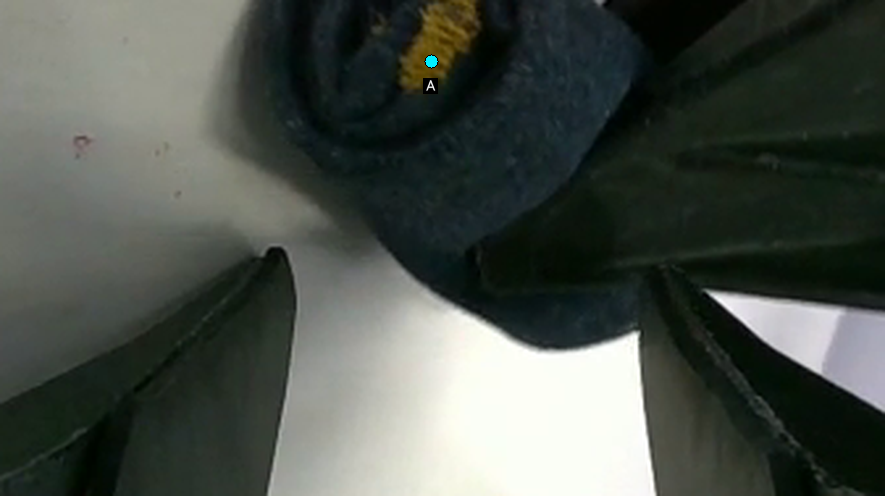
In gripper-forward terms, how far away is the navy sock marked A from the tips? Close to 0.6 centimeters.
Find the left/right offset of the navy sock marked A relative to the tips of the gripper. Roughly 0.3 centimeters left.
